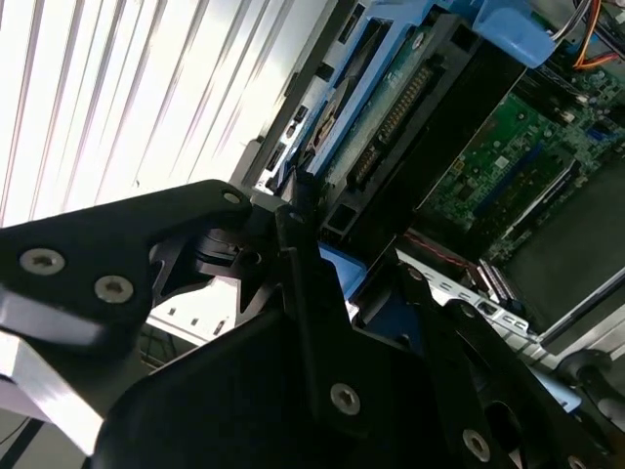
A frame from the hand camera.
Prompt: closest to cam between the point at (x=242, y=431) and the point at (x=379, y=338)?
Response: The point at (x=242, y=431).

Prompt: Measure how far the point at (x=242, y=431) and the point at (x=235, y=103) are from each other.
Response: Roughly 44.8 centimeters.

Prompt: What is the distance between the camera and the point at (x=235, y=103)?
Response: Roughly 46.2 centimeters.

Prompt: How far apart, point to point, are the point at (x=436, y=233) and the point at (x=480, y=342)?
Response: Roughly 29.7 centimeters.

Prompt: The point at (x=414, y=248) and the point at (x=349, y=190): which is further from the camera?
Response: The point at (x=414, y=248).

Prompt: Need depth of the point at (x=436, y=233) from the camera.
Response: Roughly 39.8 centimeters.

